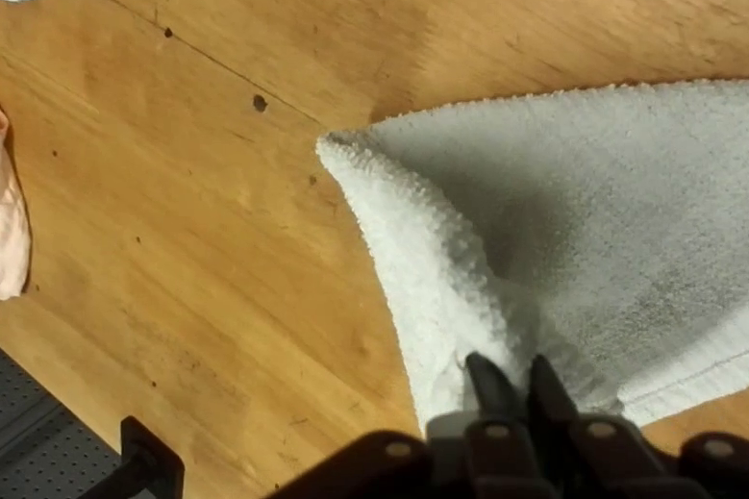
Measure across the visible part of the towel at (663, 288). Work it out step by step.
Actual size ≈ 13.4 cm
Opposite edges: (653, 86), (670, 413)
Size in the image = √((670 - 653)² + (413 - 86)²) = 327 px
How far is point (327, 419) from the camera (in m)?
0.467
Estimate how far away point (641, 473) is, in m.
0.113
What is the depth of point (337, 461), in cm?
11.6
